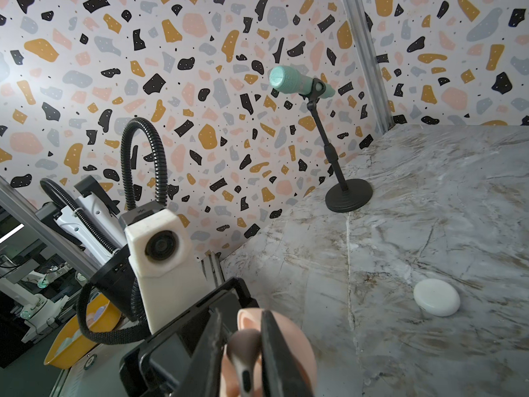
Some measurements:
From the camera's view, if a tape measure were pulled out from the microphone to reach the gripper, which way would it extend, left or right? Left
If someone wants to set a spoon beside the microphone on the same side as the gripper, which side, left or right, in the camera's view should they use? Left
